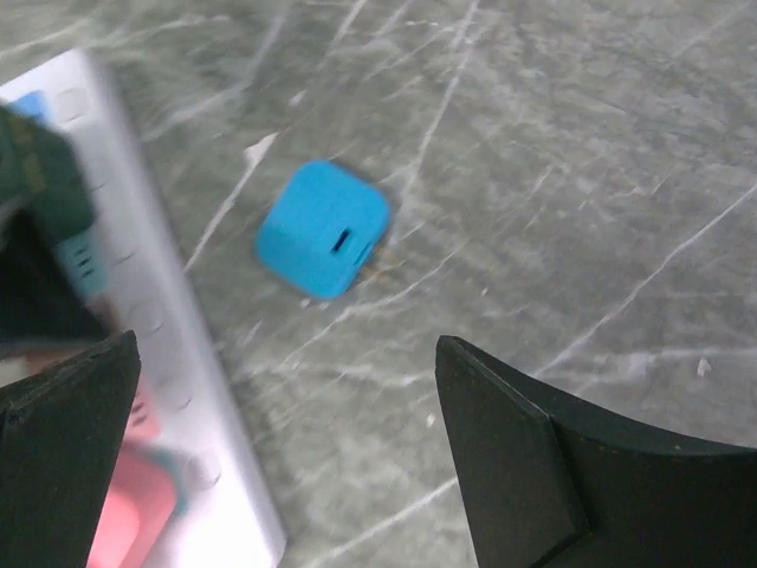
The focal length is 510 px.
The way the blue folding plug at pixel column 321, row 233 must go, vertically in the frame, to land at the white power strip is down.
To sit at the horizontal centre of the frame, the white power strip should move right.
